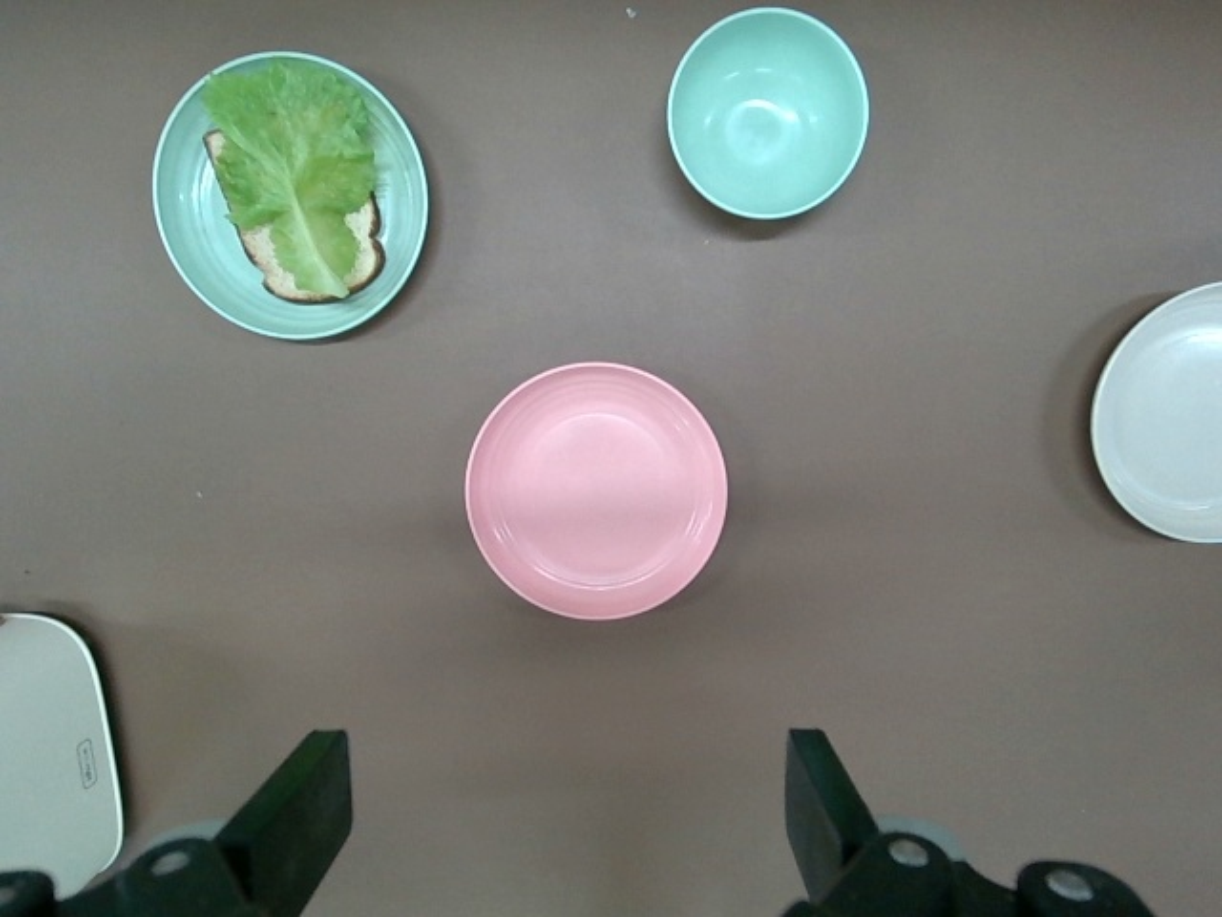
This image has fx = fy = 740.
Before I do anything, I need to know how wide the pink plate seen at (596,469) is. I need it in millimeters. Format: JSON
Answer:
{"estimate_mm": 198}
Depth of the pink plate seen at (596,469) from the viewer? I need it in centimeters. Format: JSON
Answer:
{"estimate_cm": 58}
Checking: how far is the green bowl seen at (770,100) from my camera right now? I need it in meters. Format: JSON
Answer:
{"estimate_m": 0.53}
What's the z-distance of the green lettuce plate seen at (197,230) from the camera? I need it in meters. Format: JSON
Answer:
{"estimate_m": 0.55}
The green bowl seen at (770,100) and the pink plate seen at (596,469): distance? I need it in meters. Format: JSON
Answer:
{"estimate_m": 0.30}
